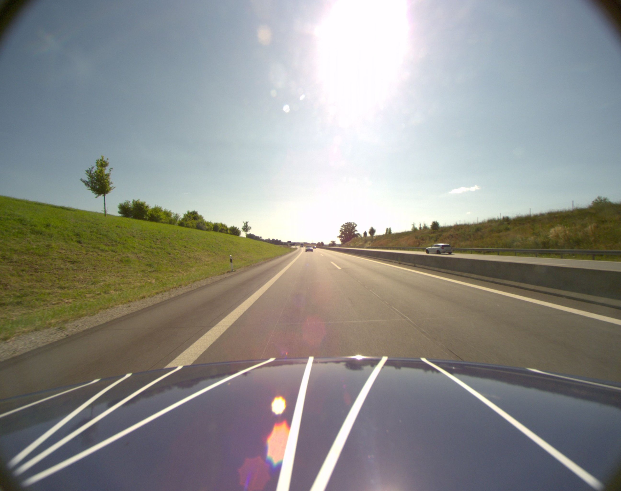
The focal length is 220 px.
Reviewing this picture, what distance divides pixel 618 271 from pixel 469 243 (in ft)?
85.7

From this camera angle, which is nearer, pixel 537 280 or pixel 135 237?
pixel 537 280

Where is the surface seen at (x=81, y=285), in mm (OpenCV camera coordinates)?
(-9338, 1507, 8850)

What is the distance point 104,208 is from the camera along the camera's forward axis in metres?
18.9

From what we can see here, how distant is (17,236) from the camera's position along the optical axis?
9.12 metres

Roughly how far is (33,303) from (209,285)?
16.9ft

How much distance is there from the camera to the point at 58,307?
282 inches

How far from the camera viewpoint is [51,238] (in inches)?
400

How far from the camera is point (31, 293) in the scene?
7288mm

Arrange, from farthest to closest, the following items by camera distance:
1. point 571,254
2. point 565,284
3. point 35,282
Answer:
point 571,254
point 35,282
point 565,284

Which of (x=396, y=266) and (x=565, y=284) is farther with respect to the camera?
(x=396, y=266)

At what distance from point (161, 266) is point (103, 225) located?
18.3 feet

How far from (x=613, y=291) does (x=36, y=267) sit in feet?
57.3

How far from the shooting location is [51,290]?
7.82m

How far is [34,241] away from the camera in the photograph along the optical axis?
944cm

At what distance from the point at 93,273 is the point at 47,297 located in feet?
8.80

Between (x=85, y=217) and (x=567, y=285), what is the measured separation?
2493 centimetres

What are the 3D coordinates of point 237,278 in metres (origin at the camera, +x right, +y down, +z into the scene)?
(-4.03, 1.64, 11.77)

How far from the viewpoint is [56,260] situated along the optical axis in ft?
30.3

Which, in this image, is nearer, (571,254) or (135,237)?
(135,237)

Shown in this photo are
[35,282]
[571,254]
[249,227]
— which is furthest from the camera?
[249,227]

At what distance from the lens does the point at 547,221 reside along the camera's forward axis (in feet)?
90.2

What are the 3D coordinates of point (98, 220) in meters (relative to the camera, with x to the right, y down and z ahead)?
(-15.78, -2.06, 16.17)
